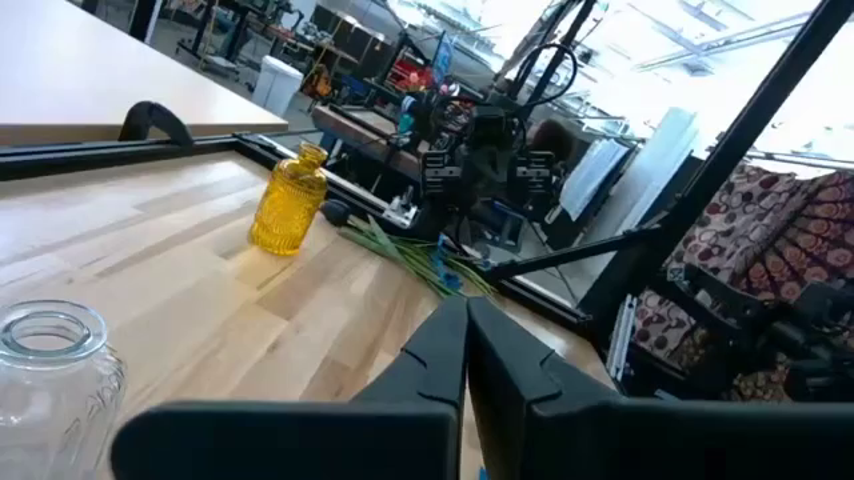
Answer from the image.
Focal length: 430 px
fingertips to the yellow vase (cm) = 41.9
